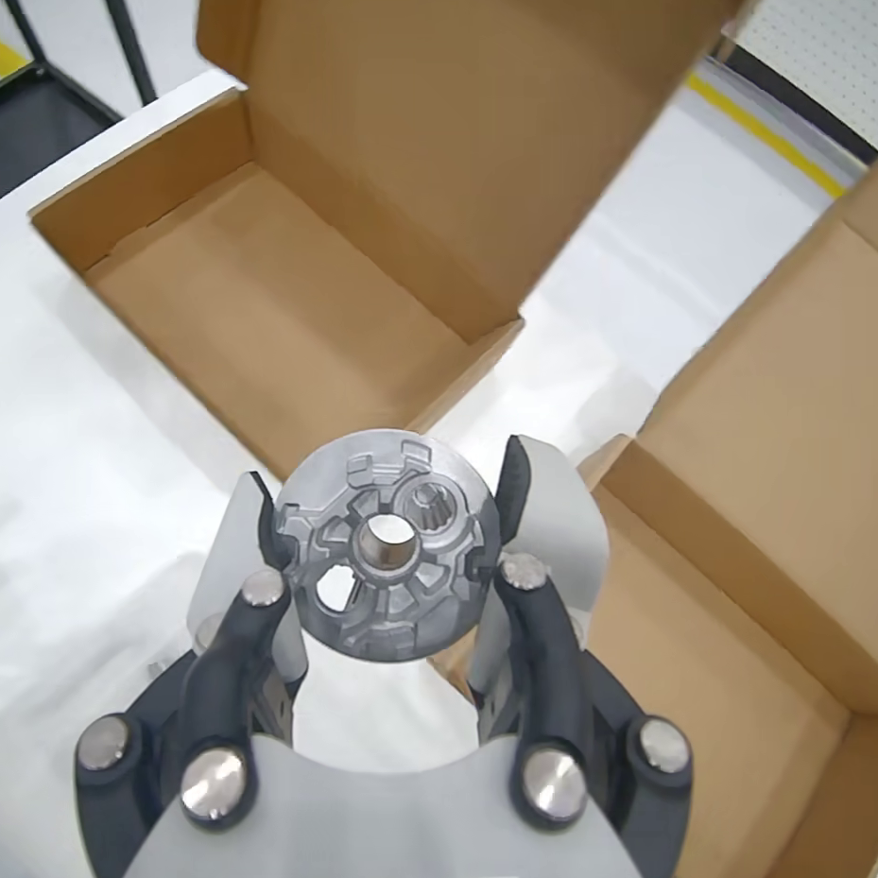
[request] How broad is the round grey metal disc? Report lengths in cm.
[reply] 4.9
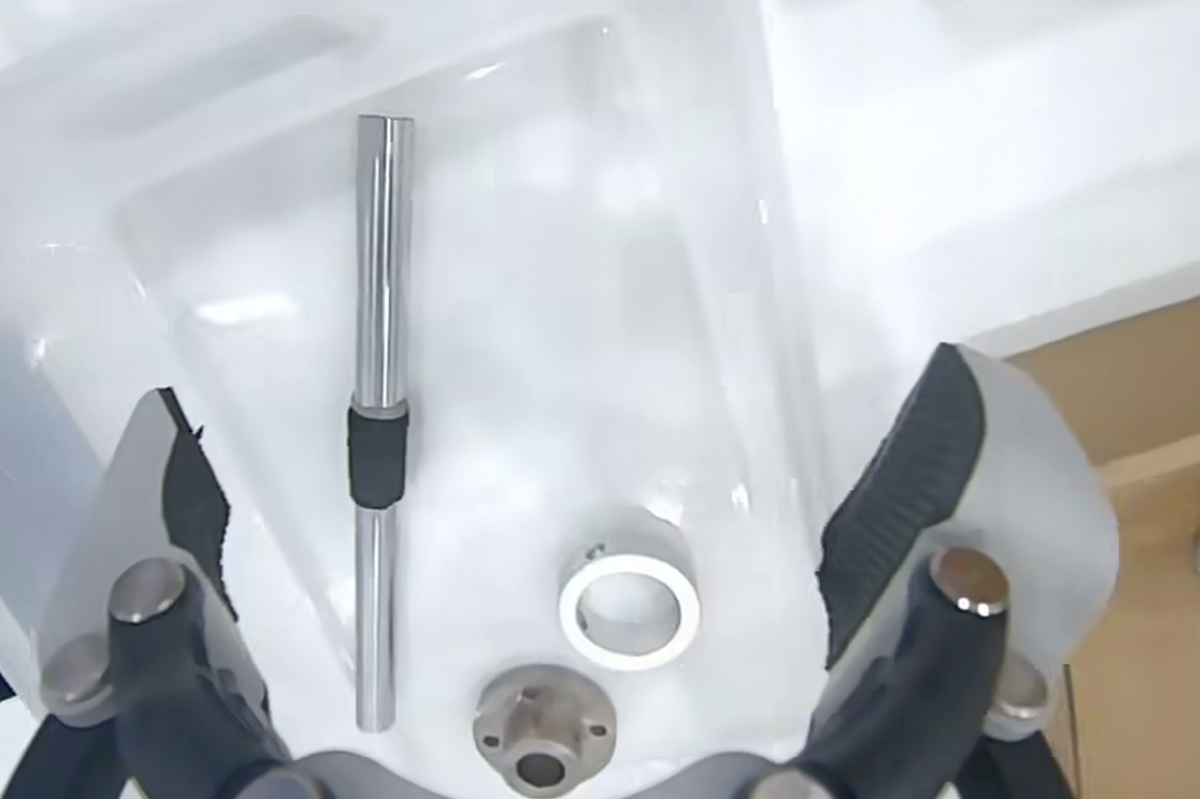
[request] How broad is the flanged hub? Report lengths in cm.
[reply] 4.7
